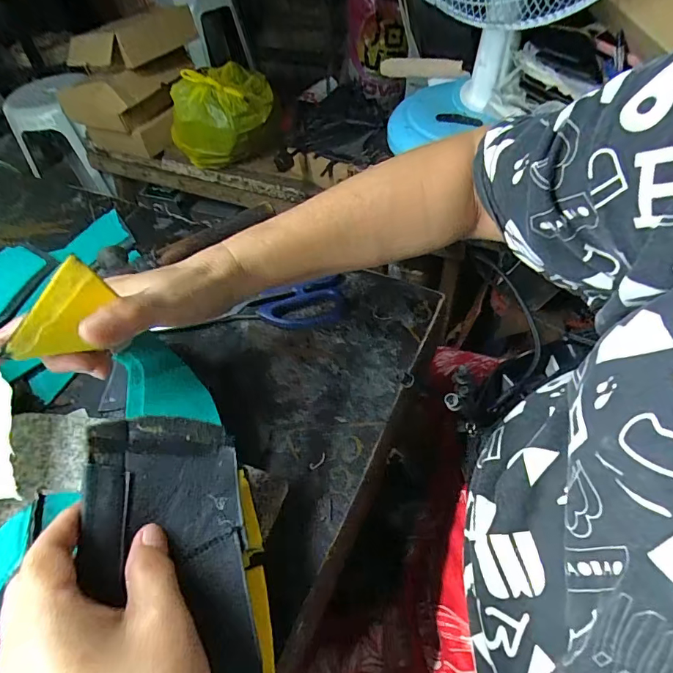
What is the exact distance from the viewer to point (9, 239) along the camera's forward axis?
527mm

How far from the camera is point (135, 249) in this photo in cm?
47.8

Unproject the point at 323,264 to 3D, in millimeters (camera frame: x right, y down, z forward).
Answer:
(-10, -54, 320)

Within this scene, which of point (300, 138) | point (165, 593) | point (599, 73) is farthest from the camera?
point (300, 138)

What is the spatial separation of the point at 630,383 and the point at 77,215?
607mm

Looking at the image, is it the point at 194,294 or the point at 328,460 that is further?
the point at 328,460

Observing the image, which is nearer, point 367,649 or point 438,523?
point 367,649

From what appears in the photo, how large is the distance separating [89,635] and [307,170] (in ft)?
3.129

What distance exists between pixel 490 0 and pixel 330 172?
469 mm

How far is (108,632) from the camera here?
0.545 ft

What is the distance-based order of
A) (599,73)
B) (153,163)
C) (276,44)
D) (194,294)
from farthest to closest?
(276,44)
(153,163)
(599,73)
(194,294)

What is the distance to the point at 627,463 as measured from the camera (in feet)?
0.659

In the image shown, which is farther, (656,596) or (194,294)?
(194,294)

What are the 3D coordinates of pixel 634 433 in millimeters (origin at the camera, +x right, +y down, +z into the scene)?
(139, 45, 200)

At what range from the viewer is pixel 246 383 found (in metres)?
0.359

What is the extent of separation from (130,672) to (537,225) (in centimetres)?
30.1

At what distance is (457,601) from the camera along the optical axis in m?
0.336

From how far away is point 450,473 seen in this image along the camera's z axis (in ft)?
1.608

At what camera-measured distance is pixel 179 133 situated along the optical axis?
1024 mm

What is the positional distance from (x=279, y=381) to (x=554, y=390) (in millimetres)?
222

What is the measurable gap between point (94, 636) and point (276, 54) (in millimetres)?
2921

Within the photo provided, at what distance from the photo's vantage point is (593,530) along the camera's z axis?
22.0 cm

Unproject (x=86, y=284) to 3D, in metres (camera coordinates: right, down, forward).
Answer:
(-0.128, -0.026, 0.220)
